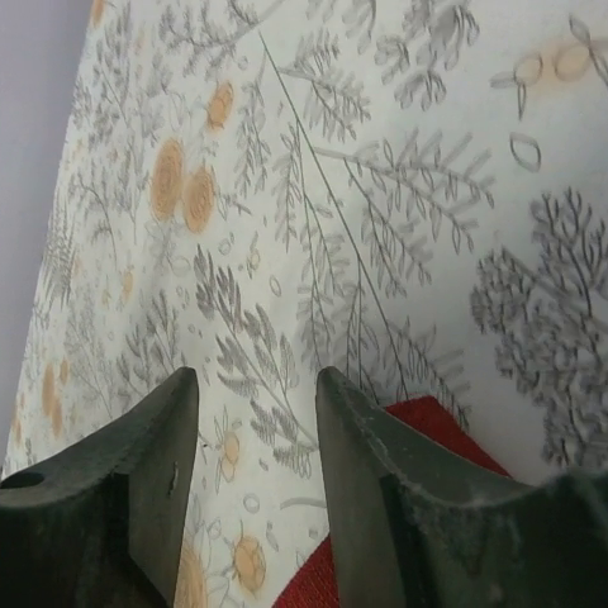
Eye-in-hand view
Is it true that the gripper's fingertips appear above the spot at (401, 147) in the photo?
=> nope
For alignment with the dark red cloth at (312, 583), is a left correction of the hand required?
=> nope
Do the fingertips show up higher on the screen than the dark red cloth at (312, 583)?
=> yep
